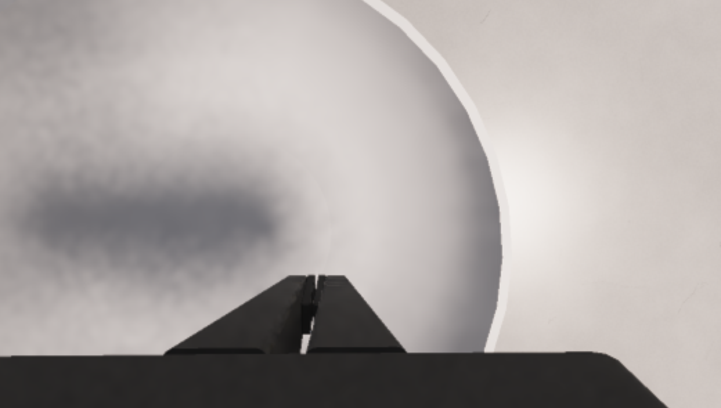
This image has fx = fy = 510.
Question: 9 centimeters: is the bowl at 184,163 farther than that from the camera? Return a boolean.
Answer: true

Question: Distance of point 183,177 from the lens?
Answer: 19.6 centimeters

Question: camera to point 558,313 distance pls
Answer: 21.9 centimeters

Question: Can you measure the bowl at 184,163 to point 446,186?
Answer: 9.9 centimeters

Question: Could you estimate how far point 471,123 is from the camera?
Answer: 15.6 centimeters

Question: How far away does point 627,112 sit from the point where this was shot?
Answer: 20.8 centimeters

Question: Depth reading at point 194,25?
Answer: 17.1 centimeters

Question: what's the real distance point 558,313 to point 183,177
Answer: 16.3 centimeters

